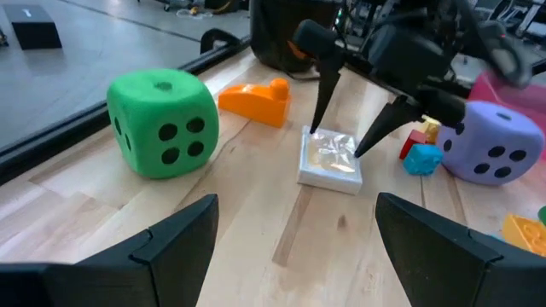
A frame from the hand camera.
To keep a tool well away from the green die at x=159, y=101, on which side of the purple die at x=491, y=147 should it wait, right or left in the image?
right
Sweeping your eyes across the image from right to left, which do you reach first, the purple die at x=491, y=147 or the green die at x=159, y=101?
the purple die
